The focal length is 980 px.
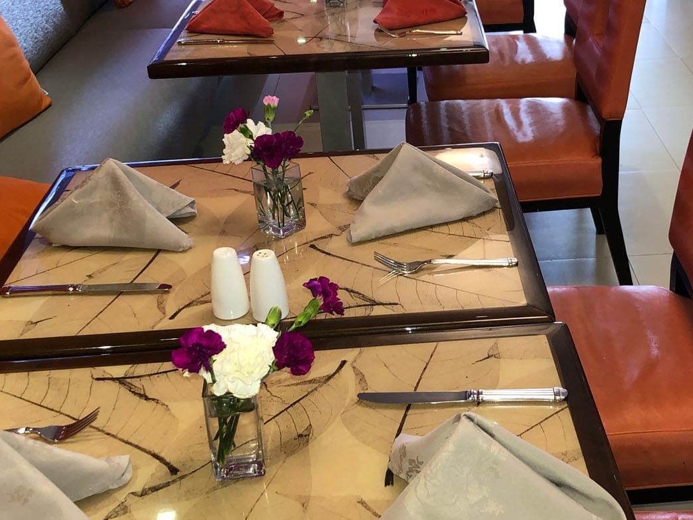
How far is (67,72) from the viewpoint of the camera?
314 centimetres

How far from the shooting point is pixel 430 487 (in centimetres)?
93

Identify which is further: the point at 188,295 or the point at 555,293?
the point at 555,293

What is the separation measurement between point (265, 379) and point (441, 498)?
362 millimetres

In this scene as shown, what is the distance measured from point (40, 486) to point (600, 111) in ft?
5.21

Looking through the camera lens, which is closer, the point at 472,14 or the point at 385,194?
the point at 385,194

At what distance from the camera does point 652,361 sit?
4.97 feet

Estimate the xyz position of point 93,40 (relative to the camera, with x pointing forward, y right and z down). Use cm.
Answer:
(339, -85, -74)

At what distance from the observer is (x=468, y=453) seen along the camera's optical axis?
94 cm

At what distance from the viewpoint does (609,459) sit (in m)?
1.02

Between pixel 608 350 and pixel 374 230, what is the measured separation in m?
0.44

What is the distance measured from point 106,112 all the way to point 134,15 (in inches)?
34.5

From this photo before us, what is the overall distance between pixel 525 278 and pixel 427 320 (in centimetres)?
16

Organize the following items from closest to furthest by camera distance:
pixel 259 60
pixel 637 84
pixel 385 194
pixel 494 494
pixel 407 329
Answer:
1. pixel 494 494
2. pixel 407 329
3. pixel 385 194
4. pixel 259 60
5. pixel 637 84

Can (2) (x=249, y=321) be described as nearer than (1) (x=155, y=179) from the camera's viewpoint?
Yes

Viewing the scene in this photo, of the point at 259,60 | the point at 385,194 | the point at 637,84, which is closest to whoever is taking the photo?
the point at 385,194

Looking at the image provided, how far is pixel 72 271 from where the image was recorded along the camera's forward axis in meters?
1.47

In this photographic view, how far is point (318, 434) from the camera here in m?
1.11

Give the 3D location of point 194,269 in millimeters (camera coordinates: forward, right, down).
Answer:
(1438, -217, 14)

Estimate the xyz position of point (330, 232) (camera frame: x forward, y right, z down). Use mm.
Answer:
(1503, -23, -42)

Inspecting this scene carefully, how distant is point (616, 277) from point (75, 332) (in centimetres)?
165

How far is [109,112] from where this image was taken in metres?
2.85

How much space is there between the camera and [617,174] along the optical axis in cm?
228
